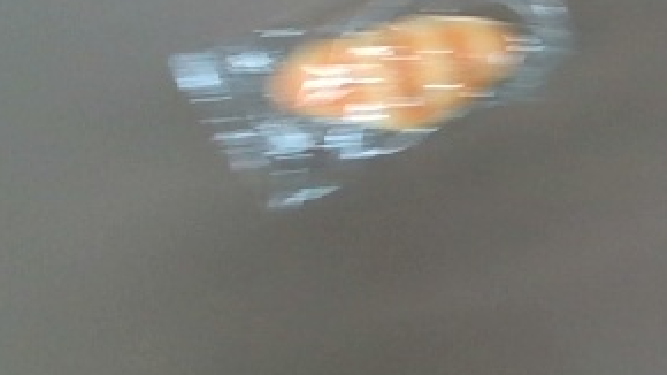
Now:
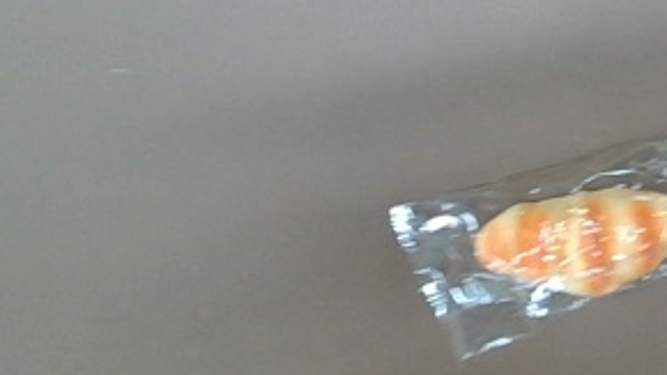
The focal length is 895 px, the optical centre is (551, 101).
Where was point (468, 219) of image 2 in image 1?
[260, 59]
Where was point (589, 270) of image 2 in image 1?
[404, 104]
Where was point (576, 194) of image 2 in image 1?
[380, 21]
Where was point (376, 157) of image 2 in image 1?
out of view
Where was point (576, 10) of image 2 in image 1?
out of view
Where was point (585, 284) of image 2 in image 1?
[400, 119]
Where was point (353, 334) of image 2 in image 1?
[147, 195]
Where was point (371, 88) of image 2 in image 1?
out of view
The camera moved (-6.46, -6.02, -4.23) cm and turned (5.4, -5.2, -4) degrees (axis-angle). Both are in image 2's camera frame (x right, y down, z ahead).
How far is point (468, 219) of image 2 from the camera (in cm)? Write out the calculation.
Match in image 1: (260, 59)
Lens distortion: small
Without the rotation = (260, 59) rotated by (-5.4, 5.2, 4) degrees = (348, 126)
Shift in x = 348 - 468 = -120 px
Pixels from centre = 348 - 551 = -203 px
Depth = (focal length * move right - pixels from centre * move ahead) / shift = (895 * (-6.46) - (-203) * (-4.23)) / (-120) = (-5781.7 - 858.69) / (-120) = -6640.39 / (-120) = 55.3 cm
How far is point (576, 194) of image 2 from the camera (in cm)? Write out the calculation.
Match in image 1: (380, 21)
Lens distortion: small
Without the rotation = (380, 21) rotated by (-5.4, 5.2, 4) degrees = (466, 97)
Shift in x = 466 - 576 = -110 px
Pixels from centre = 466 - 551 = -85 px
Depth = (focal length * move right - pixels from centre * move ahead) / shift = (895 * (-6.46) - (-85) * (-4.23)) / (-110) = (-5781.7 - 359.55) / (-110) = -6141.25 / (-110) = 55.8 cm
